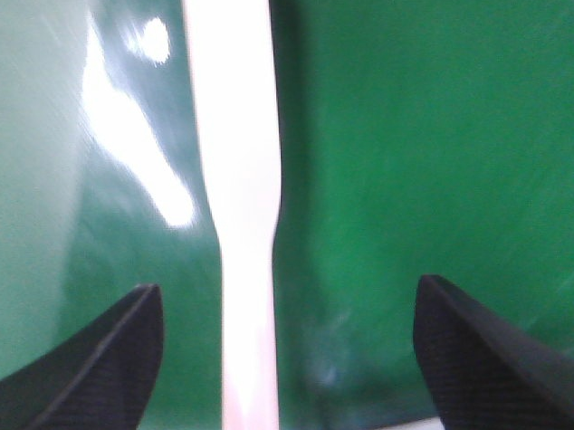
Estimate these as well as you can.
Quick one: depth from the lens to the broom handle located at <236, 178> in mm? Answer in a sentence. From where the picture was taken, the broom handle located at <236, 178> is about 201 mm away.
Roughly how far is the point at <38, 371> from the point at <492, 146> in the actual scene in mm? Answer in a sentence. A straight line from the point at <38, 371> to the point at <492, 146> would be 253 mm long.
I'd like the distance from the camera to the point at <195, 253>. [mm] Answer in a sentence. The point at <195, 253> is at a depth of 262 mm.
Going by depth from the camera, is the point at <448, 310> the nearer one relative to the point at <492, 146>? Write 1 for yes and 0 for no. 1
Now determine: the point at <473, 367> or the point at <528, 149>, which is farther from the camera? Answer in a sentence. Between the point at <473, 367> and the point at <528, 149>, the one lying at greater depth is the point at <528, 149>.
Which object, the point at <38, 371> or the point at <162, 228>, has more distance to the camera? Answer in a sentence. Of the point at <38, 371> and the point at <162, 228>, the more distant from the viewpoint is the point at <162, 228>.
